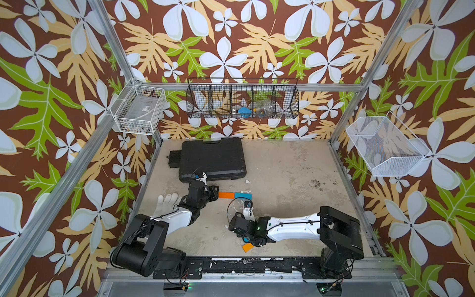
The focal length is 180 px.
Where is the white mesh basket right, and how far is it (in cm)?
(387, 149), 81.2 cm
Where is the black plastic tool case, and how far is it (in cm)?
(224, 159), 103.2 cm
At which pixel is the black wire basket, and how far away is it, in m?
(214, 97), 0.985 m
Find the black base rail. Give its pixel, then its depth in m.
(192, 268), 0.752 m
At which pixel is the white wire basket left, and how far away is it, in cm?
(138, 110), 86.4 cm
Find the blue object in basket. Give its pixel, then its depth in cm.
(245, 112), 96.1 cm
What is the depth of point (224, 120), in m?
1.15
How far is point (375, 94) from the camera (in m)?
0.90
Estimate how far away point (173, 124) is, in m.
1.17
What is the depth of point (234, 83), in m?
0.95
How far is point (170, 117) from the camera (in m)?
1.13
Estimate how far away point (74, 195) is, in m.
0.60
